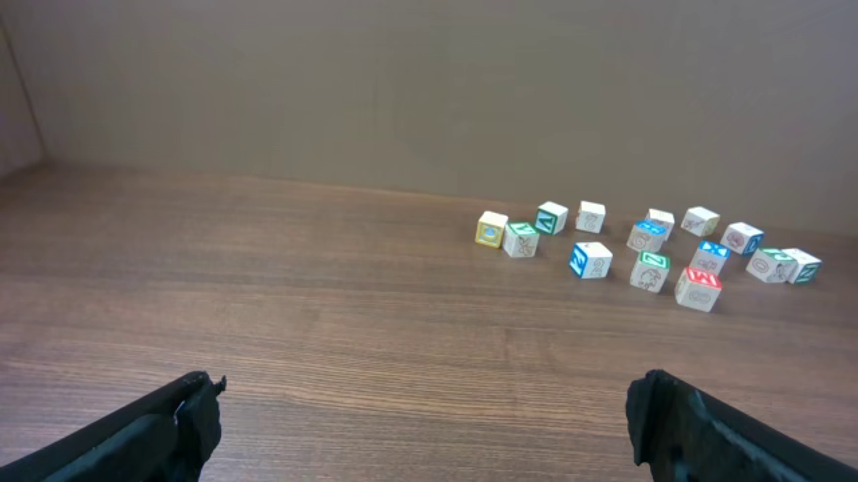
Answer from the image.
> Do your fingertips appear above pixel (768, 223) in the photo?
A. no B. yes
A.
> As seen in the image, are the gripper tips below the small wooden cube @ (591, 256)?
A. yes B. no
A.
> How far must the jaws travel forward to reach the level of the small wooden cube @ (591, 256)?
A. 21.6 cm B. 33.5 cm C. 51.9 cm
B.
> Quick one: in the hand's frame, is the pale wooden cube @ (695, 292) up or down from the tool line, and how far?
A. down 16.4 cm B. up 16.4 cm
A.
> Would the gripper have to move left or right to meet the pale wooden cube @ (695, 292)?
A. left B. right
B.
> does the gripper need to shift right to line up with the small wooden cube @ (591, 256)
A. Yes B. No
A.
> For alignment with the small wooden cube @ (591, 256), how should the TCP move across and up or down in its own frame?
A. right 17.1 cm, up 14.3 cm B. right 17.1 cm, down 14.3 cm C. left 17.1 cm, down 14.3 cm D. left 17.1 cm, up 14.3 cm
B.
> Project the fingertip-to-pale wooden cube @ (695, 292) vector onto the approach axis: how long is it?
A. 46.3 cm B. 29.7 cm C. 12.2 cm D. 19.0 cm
B.
